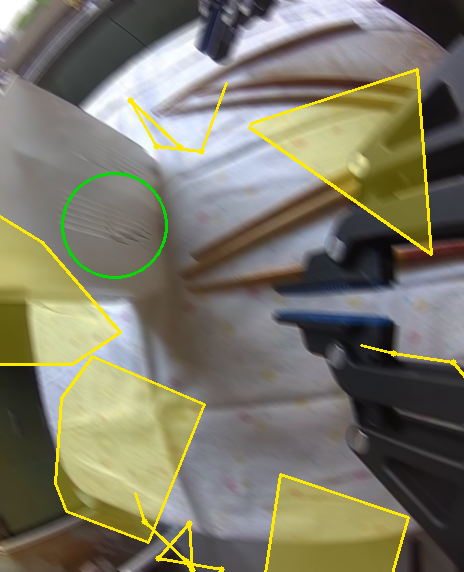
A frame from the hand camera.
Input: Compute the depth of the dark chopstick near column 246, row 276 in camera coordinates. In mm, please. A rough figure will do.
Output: 175
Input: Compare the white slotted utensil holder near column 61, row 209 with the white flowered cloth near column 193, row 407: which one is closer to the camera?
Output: white slotted utensil holder
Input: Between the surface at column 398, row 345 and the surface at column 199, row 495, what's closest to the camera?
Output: surface at column 398, row 345
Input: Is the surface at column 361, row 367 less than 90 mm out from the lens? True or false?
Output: True
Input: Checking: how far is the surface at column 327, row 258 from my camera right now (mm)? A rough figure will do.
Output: 88
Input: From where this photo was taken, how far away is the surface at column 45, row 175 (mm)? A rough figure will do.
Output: 114
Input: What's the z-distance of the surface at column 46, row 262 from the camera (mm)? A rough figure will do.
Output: 111
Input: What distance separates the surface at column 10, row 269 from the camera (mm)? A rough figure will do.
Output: 93
